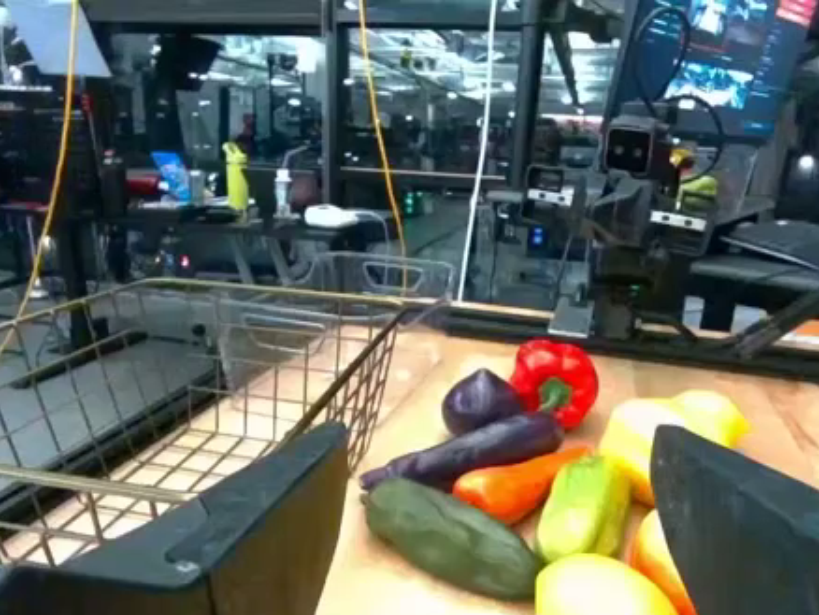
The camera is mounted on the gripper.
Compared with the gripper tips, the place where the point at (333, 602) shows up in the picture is lower.
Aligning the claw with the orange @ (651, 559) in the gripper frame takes 10 centimetres to the right and 17 centimetres down.
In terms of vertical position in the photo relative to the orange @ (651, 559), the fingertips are further up.
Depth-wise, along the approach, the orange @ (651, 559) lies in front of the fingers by 17 centimetres.
